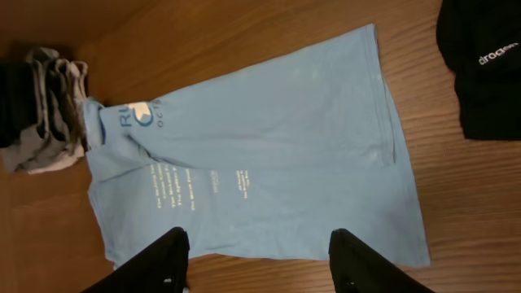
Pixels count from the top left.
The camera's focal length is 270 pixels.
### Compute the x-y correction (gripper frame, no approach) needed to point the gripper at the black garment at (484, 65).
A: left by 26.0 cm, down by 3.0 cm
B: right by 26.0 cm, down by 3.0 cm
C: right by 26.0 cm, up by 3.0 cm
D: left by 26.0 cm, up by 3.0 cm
C

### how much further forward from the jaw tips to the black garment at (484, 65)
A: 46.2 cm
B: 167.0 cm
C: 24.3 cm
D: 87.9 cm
C

